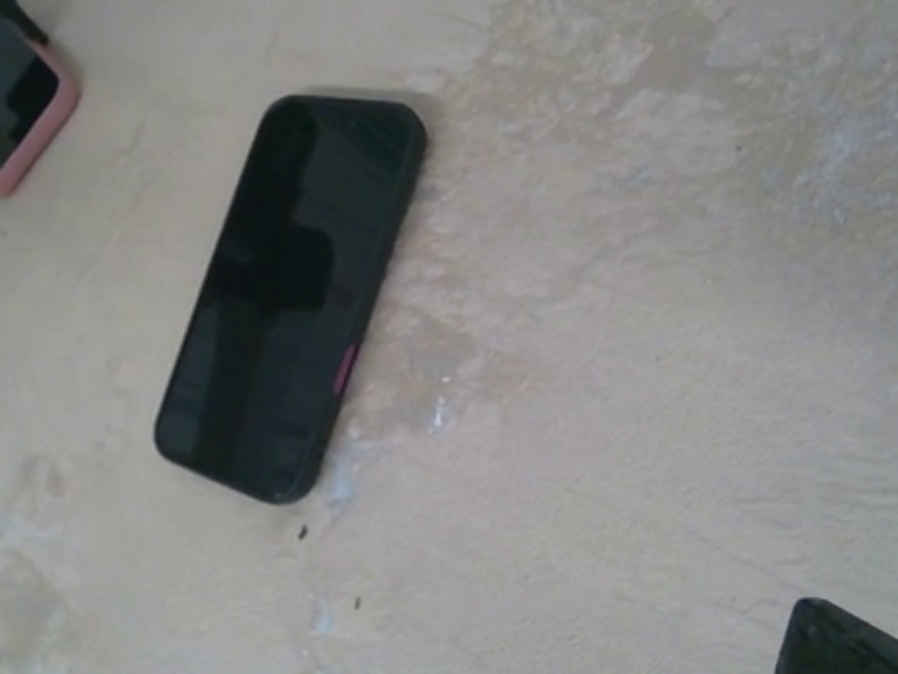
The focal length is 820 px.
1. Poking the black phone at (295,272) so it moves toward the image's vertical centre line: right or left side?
left
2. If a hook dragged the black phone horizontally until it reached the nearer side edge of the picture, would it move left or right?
left
